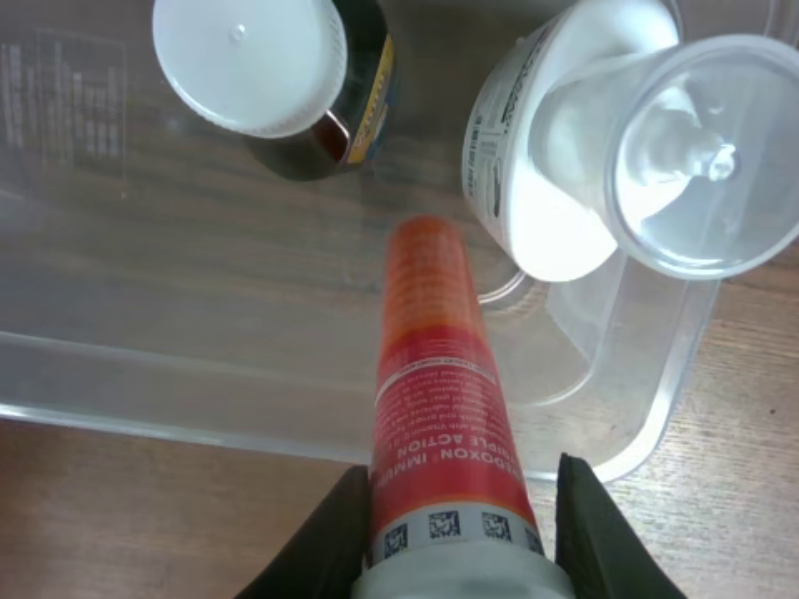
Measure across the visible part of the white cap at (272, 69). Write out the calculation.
Actual size ≈ 3.1 cm
Edge pixels: (163, 69), (345, 69)
Size in the image = 345 − 163 = 182 px
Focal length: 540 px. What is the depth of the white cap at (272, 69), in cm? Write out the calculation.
Distance from the camera = focal length × actual size / size in the image = 540 × 3.1 / 182 = 9.2 cm
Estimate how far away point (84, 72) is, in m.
0.194
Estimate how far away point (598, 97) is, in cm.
7.8
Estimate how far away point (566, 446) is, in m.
0.144
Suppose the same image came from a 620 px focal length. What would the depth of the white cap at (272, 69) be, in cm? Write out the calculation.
Distance from the camera = focal length × actual size / size in the image = 620 × 3.1 / 182 = 10.6 cm
